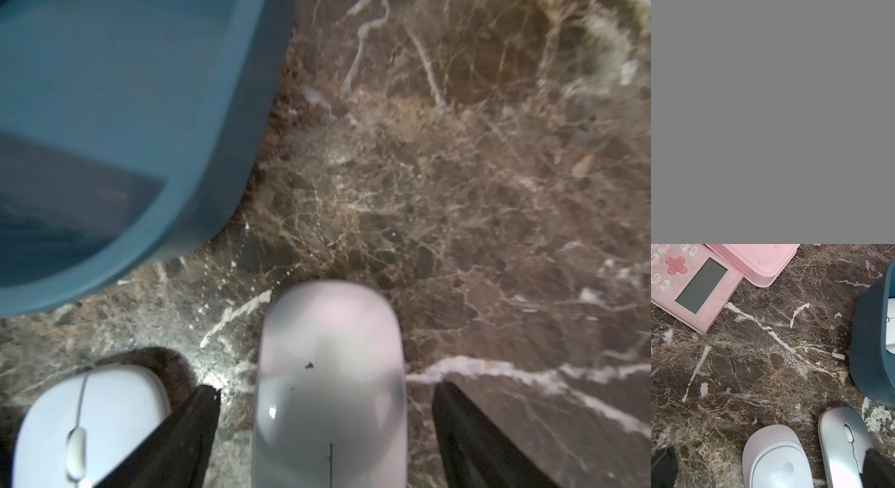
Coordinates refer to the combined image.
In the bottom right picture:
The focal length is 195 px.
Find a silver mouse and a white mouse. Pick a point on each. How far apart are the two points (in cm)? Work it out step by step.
Silver mouse: pixel (845, 445), depth ≈ 19.3 cm
White mouse: pixel (778, 475), depth ≈ 16.4 cm
Difference across the image ≈ 6.8 cm
Depth difference = 19.3 - 16.4 = 2.9 cm
Distance = √(difference across the image² + depth difference²) = √(6.8² + 2.9²) = 7.4 cm
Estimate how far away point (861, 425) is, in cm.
20.6
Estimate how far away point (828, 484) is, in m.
0.19
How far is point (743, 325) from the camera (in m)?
0.22
